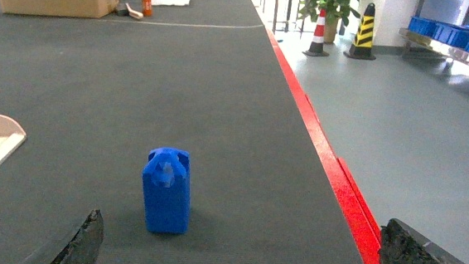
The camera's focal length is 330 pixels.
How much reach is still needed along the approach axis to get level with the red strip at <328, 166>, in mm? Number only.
332
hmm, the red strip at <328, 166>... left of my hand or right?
right
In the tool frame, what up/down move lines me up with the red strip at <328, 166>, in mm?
down 225
